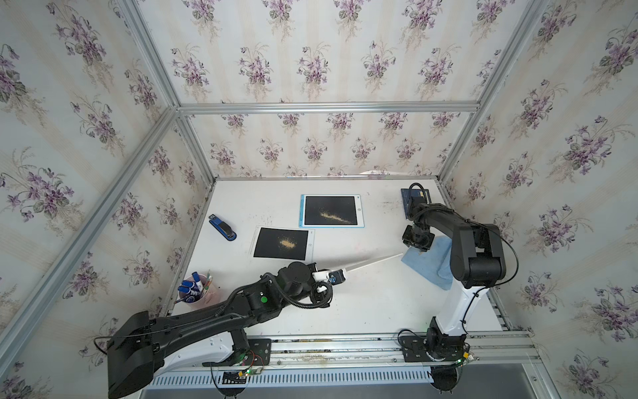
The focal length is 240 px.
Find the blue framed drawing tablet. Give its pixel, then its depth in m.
(333, 210), 1.106 m
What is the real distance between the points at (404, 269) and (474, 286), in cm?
40.7
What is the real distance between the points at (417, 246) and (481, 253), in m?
0.346
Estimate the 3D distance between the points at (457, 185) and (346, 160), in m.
0.555
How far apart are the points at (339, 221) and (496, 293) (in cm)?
65.6
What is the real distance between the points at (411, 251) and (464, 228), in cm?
45.5
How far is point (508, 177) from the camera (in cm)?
87.2
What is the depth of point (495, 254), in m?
0.528
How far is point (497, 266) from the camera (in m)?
0.525
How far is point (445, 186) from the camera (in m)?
1.276
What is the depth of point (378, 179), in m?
1.273
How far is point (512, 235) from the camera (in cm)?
85.5
